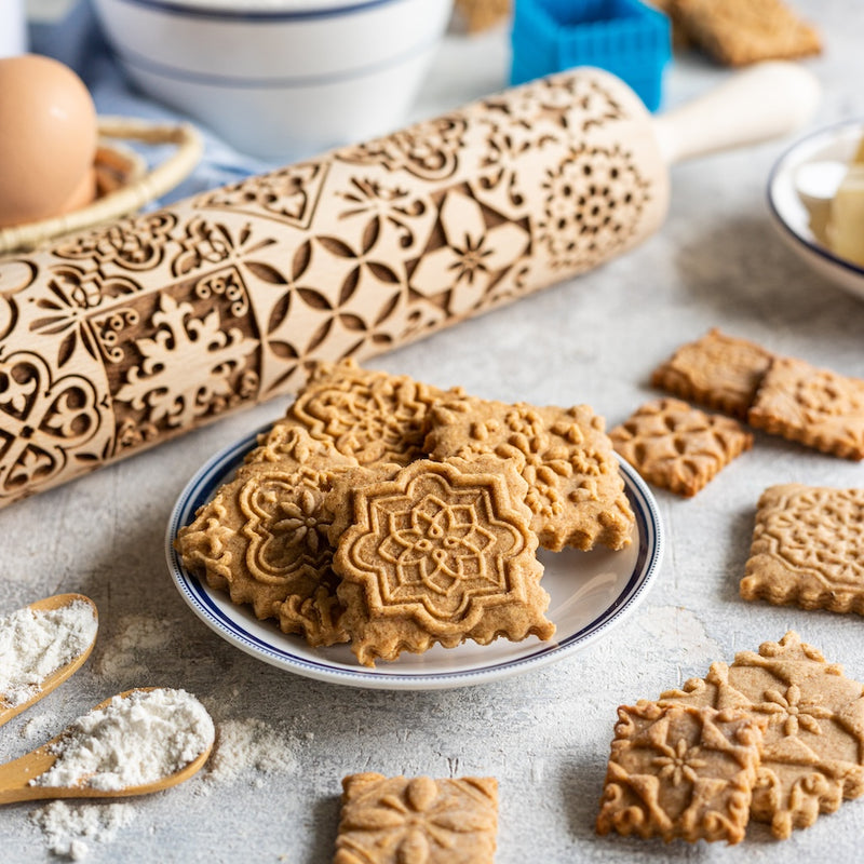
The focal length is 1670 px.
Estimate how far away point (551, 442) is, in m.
0.55
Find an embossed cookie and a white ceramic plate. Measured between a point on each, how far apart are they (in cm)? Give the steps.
Embossed cookie: at (440, 561), depth ≈ 49.6 cm
White ceramic plate: at (437, 667), depth ≈ 49.4 cm
Gap in the image plane ≈ 3.2 cm
Depth gap = 49.6 − 49.4 = 0.2 cm
Distance = √(gap in the image plane² + depth gap²) = √(3.2² + 0.2²) = 3.2 cm
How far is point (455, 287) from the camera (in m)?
0.67
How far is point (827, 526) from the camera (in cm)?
56.5
